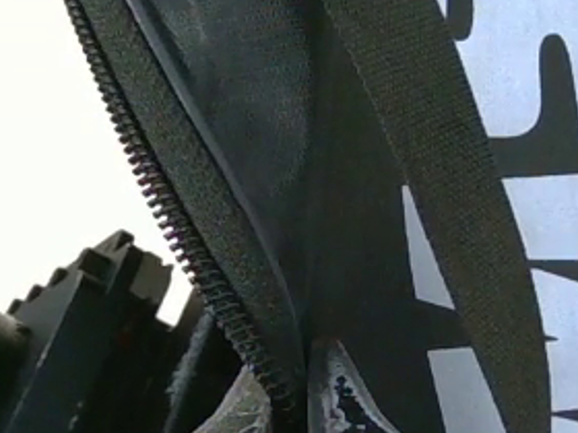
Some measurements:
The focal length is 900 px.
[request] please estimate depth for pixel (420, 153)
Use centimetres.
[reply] 14 centimetres
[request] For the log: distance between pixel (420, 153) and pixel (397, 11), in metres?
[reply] 0.02 metres
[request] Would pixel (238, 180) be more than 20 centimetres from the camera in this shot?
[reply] No
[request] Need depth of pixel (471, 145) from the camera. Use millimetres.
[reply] 139 millimetres
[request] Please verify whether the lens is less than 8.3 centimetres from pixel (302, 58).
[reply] No
